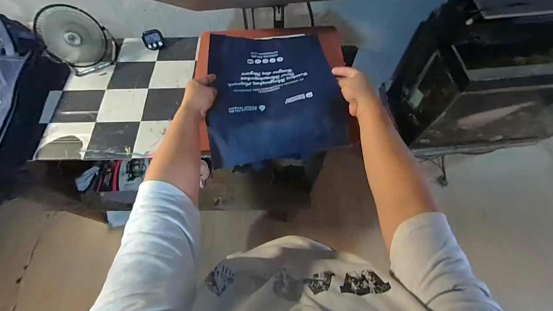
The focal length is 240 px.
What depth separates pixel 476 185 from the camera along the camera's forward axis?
1654 mm

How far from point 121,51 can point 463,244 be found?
7.561 ft

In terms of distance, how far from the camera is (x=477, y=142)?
1.058m

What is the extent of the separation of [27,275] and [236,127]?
5.265 ft

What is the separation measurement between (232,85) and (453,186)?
187.5 centimetres

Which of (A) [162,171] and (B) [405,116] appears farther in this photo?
(B) [405,116]

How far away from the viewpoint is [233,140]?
0.525 meters

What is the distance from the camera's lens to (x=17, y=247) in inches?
50.34

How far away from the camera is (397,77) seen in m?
1.092

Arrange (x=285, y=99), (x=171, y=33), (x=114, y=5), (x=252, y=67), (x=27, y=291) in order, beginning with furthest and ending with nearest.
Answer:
(x=27, y=291)
(x=171, y=33)
(x=114, y=5)
(x=252, y=67)
(x=285, y=99)

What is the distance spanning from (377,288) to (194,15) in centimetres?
110.1

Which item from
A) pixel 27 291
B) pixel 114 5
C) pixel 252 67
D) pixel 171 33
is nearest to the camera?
pixel 252 67

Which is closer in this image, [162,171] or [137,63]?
[162,171]

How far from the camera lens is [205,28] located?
1007 millimetres

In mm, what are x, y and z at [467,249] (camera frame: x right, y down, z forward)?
(1336, 655, 1693)

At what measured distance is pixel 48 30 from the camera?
29.52 inches

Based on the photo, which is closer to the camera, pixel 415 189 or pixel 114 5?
pixel 415 189

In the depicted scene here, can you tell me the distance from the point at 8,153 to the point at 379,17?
54.03 inches

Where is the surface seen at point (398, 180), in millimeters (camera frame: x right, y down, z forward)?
(196, 41, 391)

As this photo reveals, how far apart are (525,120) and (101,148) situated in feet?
5.048

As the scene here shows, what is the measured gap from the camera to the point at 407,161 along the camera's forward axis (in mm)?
385

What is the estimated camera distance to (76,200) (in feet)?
3.752

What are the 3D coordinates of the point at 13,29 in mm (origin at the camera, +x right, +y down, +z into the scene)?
(-873, -419, 802)
